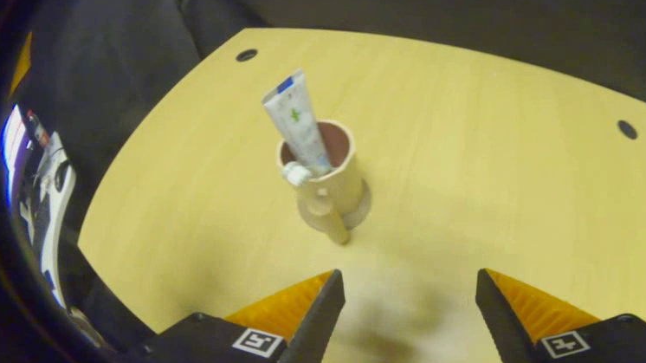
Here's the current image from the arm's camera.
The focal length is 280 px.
In camera coordinates, the desk at (x=517, y=184) has a depth of 12 inches.
Of the surface at (x=544, y=101) and the surface at (x=312, y=199), the one nearer the lens is the surface at (x=312, y=199).
The camera is separated from the surface at (x=421, y=56) by 19 inches.
From the viewpoint of this photo, the surface at (x=511, y=169) is 13 inches away.
In camera coordinates, the surface at (x=604, y=15) has a depth of 8 inches.
The distance between the lens and the surface at (x=571, y=198) is 11 inches.
